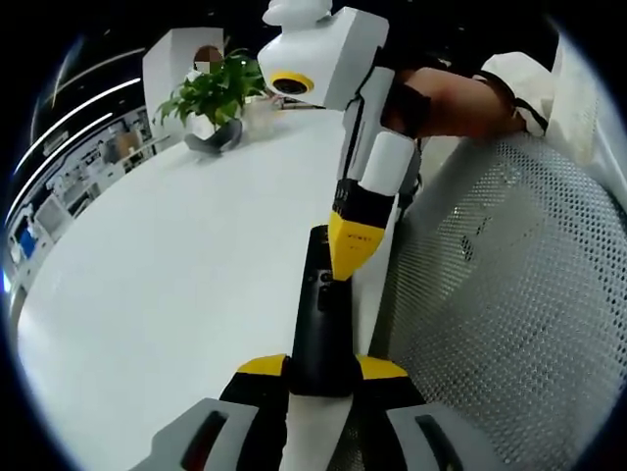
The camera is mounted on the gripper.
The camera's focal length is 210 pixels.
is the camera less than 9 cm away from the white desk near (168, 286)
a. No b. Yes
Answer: a. No
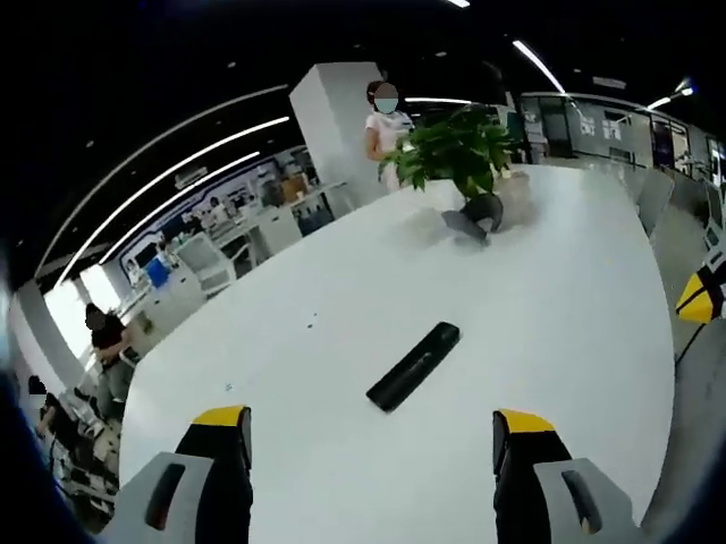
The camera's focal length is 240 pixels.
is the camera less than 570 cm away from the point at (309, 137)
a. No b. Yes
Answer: b. Yes
